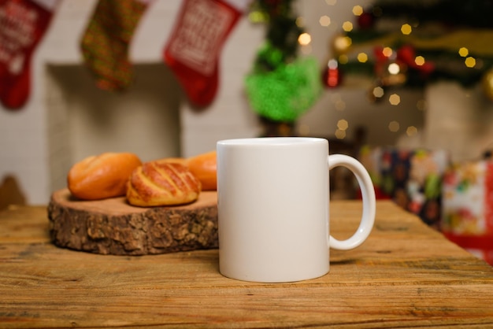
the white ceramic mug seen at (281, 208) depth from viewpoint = 62.5 centimeters.
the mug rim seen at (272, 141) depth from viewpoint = 68.5 centimeters.
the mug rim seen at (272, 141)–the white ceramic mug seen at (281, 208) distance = 7.8 centimeters.
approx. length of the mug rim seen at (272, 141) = 8.5 centimeters.
